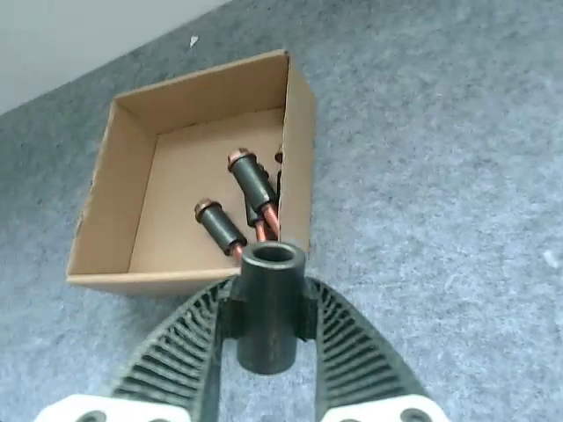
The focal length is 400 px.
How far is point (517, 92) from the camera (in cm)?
23.6
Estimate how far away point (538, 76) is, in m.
0.234
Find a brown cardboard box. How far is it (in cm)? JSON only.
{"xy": [172, 131], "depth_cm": 34.7}
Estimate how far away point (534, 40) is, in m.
0.244
